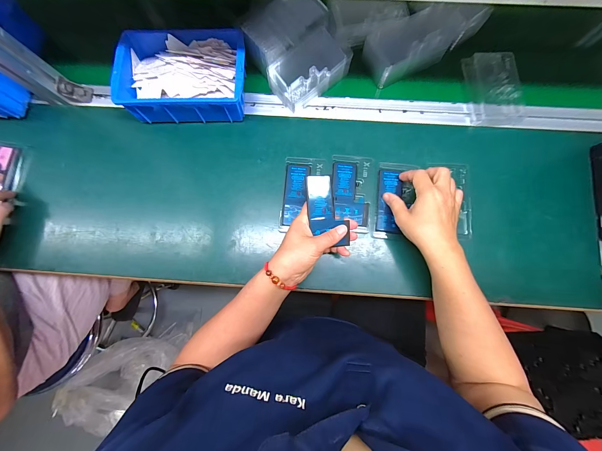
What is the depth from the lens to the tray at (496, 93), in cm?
45.0
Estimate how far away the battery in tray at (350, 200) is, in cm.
42.8
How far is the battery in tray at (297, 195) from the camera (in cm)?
43.2
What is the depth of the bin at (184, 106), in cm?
44.3
